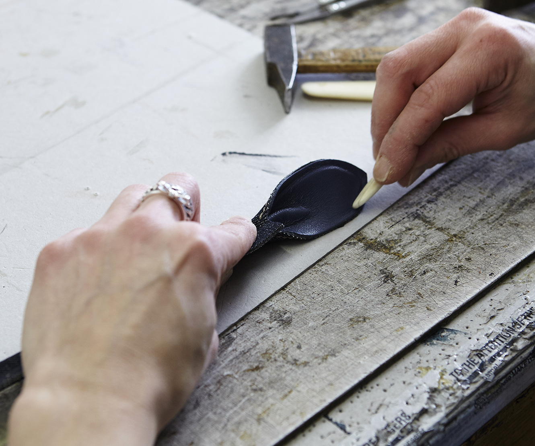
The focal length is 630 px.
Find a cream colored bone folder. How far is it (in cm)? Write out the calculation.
Position in the image: (340, 89)
Edge pixels: (301, 88), (373, 90)
Size in pixels = √((373 − 301)² + (90 − 88)²) = 72 px
Physical size ≈ 4.6 cm
Distance = focal length × physical size / size in pixels = 630 × 4.6 / 72 = 40.2 cm
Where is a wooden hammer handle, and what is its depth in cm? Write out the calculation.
Position in the image: (342, 60)
Edge pixels: (297, 64), (396, 47)
Size in pixels = √((396 − 297)² + (64 − 47)²) = 100 px
Physical size ≈ 6.5 cm
Distance = focal length × physical size / size in pixels = 630 × 6.5 / 100 = 41.0 cm
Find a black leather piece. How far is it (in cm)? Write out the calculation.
Position in the image: (309, 202)
Edge pixels: (247, 252), (363, 171)
Size in pixels = √((363 − 247)² + (252 − 171)²) = 141 px
Physical size ≈ 7.2 cm
Distance = focal length × physical size / size in pixels = 630 × 7.2 / 141 = 32.2 cm
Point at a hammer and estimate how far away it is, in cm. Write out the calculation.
Position in the image: (309, 60)
Edge pixels: (266, 61), (395, 47)
Size in pixels = √((395 − 266)² + (61 − 47)²) = 130 px
Physical size ≈ 8.5 cm
Distance = focal length × physical size / size in pixels = 630 × 8.5 / 130 = 41.2 cm
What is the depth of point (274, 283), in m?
0.296
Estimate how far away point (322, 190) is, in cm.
32.4
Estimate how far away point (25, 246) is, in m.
0.316
